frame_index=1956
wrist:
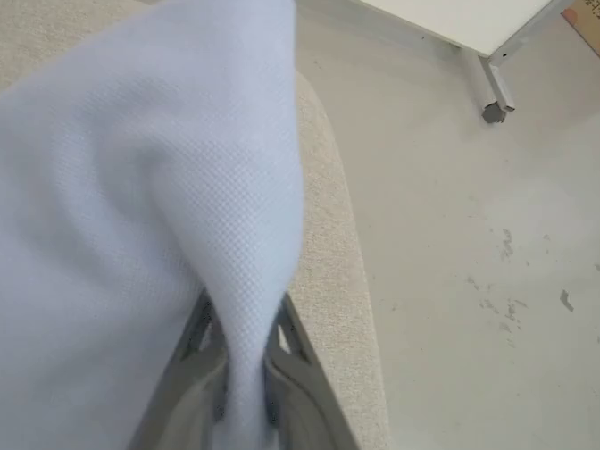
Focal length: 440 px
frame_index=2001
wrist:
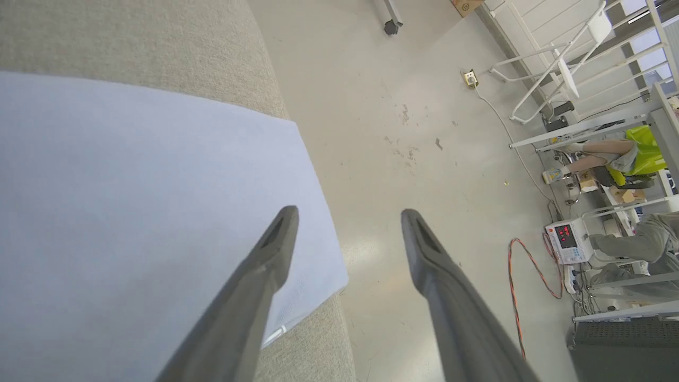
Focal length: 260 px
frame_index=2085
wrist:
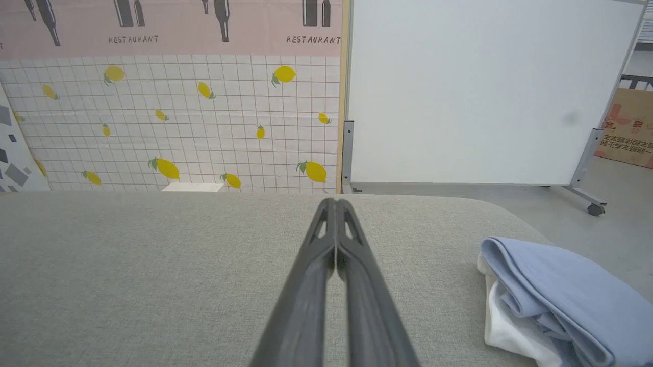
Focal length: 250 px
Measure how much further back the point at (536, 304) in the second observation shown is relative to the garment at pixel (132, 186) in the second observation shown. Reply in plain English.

The point at (536, 304) in the second observation shown is farther by 1.04 m.

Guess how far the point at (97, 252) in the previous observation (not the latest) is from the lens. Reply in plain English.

About 0.12 m.

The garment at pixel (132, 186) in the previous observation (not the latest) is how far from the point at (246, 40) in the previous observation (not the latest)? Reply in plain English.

Best guess: 0.16 m.

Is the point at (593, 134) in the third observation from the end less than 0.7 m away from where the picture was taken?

no

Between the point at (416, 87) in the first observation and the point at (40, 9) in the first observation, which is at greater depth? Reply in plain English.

Probably the point at (416, 87) in the first observation.

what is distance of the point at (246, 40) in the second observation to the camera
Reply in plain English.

Depth: 0.22 m.

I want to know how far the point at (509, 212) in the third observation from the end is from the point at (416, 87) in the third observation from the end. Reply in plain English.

Around 0.39 m.

